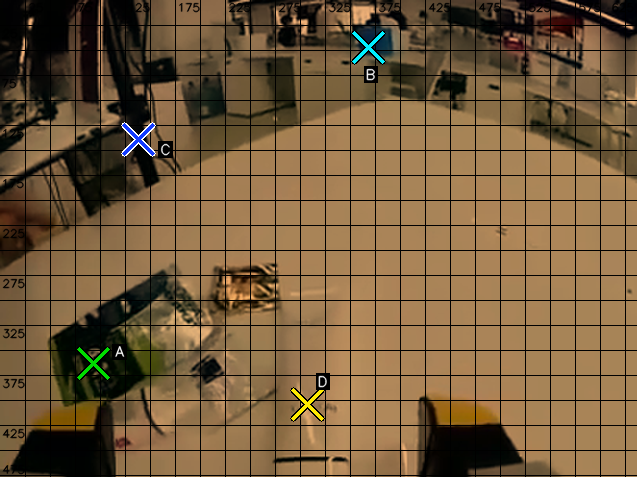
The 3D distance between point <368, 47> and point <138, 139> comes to 2474mm.
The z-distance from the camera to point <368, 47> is 2447mm.
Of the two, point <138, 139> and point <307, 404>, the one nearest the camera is point <307, 404>.
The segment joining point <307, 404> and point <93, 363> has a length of 185mm.
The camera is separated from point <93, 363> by 214mm.
